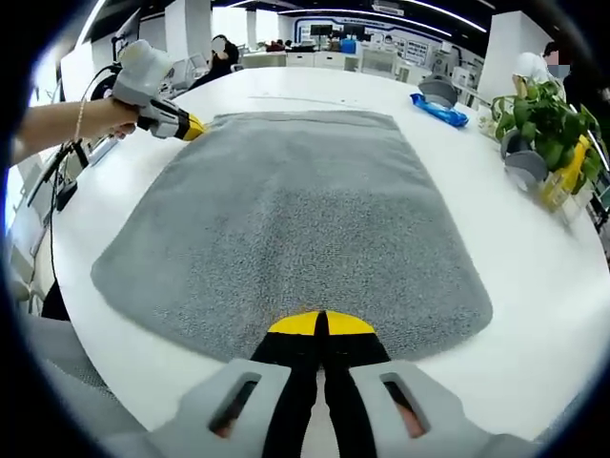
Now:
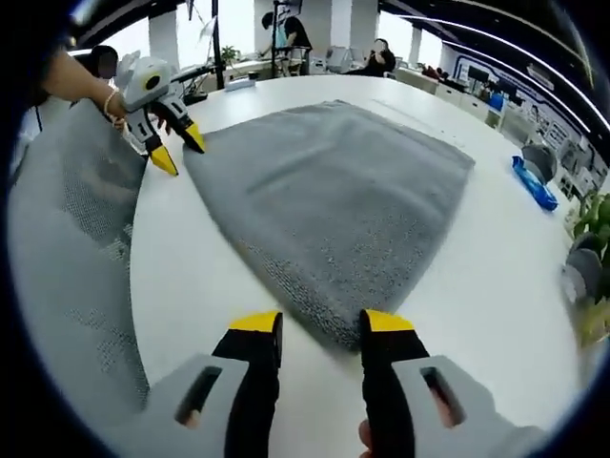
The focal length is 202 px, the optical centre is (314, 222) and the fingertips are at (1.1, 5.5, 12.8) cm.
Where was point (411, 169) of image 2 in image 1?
[362, 154]
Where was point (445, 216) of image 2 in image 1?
[431, 187]
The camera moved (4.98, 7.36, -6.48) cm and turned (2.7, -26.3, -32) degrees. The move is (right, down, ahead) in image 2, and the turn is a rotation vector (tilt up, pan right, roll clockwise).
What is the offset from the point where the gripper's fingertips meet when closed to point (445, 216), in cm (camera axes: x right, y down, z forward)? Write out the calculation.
Same point in image 1: (431, 187)
Lens distortion: noticeable, but triangulation still works here
Corrected for the turn = (431, 187) rotated by (-2.7, 26.3, 32) degrees = (611, 320)
Parallax in x = 611 - 445 = 166 px
Pixels from centre = 611 - 314 = 297 px
Depth = (focal length * move right - pixels from centre * move ahead) / parallax = (202 * 4.98 - 297 * (-6.48)) / 166 = (1005.96 - (-1924.56)) / 166 = 2930.52 / 166 = 17.7 cm
Right of the camera ≈ 13.5 cm
Down from the camera ≈ -0.7 cm
Offset = (right, down, depth) - fingertips = (13.5, -0.7, 17.7) - (1.1, 5.5, 12.8) = (12.4, -6.2, 4.9) cm
Between the fingers? no
